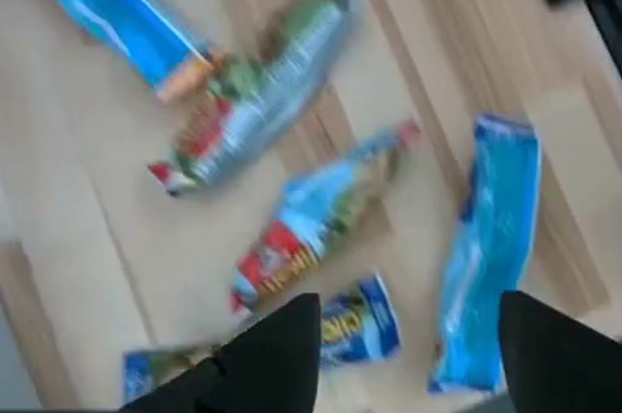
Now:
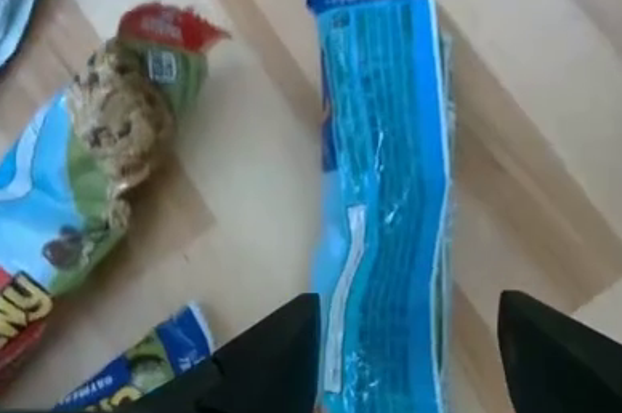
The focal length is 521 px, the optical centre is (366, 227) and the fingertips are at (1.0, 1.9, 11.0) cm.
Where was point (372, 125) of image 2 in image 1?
[495, 207]
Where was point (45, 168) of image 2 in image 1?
[327, 193]
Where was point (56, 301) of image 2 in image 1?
[320, 261]
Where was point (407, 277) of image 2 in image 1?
[501, 287]
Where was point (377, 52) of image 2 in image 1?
[505, 170]
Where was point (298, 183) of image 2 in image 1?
[438, 218]
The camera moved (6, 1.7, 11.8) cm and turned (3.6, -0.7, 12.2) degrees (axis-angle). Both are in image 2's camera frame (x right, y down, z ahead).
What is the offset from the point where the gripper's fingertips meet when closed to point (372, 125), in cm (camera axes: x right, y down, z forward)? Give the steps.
Same point in image 1: (495, 207)
Lens distortion: small
Corrected for the turn = (495, 207) rotated by (-3.6, 0.7, -12.2) degrees = (498, 212)
Disparity in x = 498 - 372 = 126 px
Pixels from centre = 498 - 366 = 132 px
Depth = (focal length · move right - pixels from centre · move ahead) / disparity = (521 · 6 - 132 · 11.8) / 126 = (3126 - 1557.6) / 126 = 1568.4 / 126 = 12.4 cm
Right of the camera = (x - centre x) · depth / focal length = (372 - 366) · 12.4 / 521 = 0.1 cm
Down from the camera = (y - centre y) · depth / focal length = (125 - 227) · 12.4 / 521 = -2.4 cm
From the fingertips = (right, down, depth) - fingertips = (0.1, -2.4, 12.4) - (1.0, 1.9, 11.0) = (-0.9, -4.3, 1.4) cm
Would closing now pinch that exact spot? no
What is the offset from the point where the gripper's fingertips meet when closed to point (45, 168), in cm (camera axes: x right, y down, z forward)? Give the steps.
Same point in image 1: (327, 193)
Lens distortion: small
Corrected for the turn = (327, 193) rotated by (-3.6, 0.7, -12.2) degrees = (331, 234)
Disparity in x = 331 - 45 = 286 px
Pixels from centre = 331 - 366 = -35 px
Depth = (focal length · move right - pixels from centre · move ahead) / disparity = (521 · 6 - (-35) · 11.8) / 286 = (3126 - (-413)) / 286 = 3539 / 286 = 12.4 cm
Right of the camera = (x - centre x) · depth / focal length = (45 - 366) · 12.4 / 521 = -7.6 cm
Down from the camera = (y - centre y) · depth / focal length = (168 - 227) · 12.4 / 521 = -1.4 cm
From the fingertips = (right, down, depth) - fingertips = (-7.6, -1.4, 12.4) - (1.0, 1.9, 11.0) = (-8.6, -3.3, 1.4) cm
Would closing now pinch that exact spot? no
